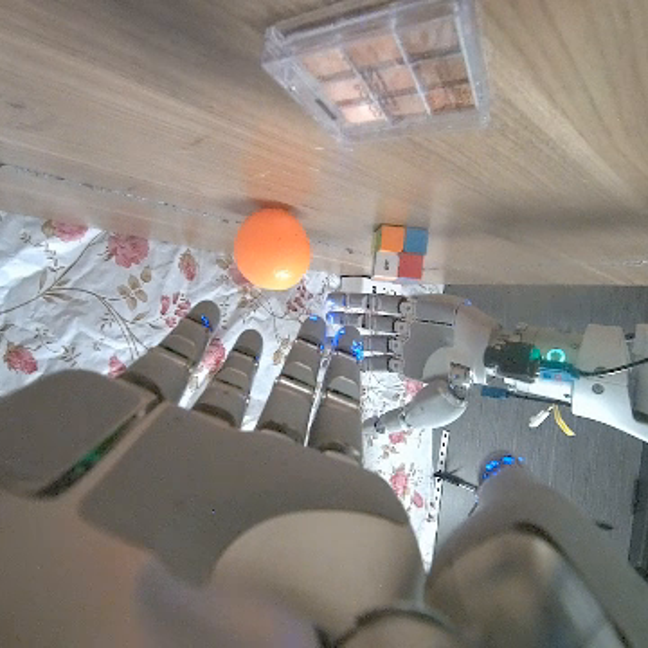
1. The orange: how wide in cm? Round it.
7
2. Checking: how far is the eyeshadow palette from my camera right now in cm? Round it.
15
